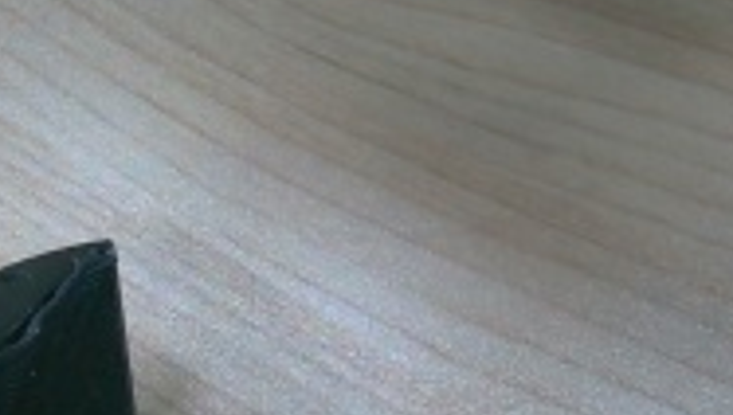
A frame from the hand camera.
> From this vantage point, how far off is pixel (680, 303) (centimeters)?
10 cm
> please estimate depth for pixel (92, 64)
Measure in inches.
5 in
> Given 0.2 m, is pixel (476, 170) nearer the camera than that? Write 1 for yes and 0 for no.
1
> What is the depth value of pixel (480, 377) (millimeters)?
98 mm
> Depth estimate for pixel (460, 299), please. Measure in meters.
0.10 m
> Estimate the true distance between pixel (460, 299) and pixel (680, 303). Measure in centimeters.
3 cm
